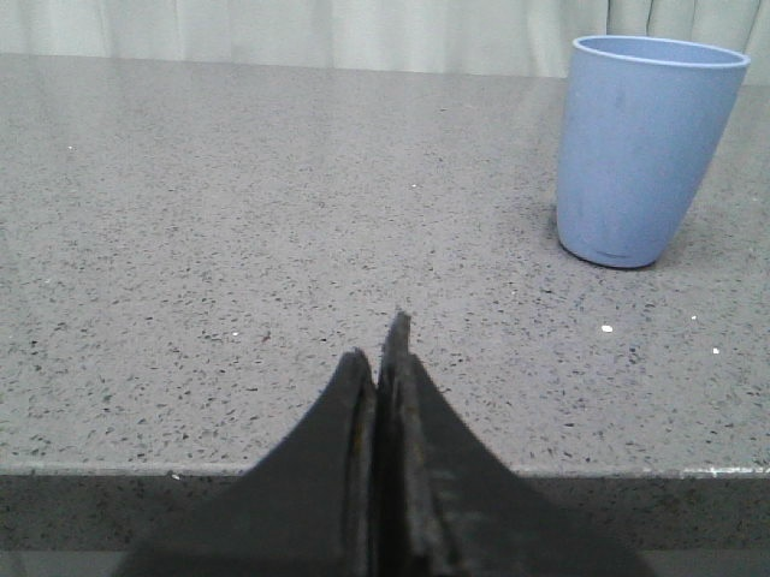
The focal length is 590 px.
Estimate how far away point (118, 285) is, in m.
0.273
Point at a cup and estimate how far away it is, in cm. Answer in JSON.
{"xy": [651, 101], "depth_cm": 25.6}
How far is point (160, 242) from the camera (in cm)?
31.3
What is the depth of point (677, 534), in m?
0.198
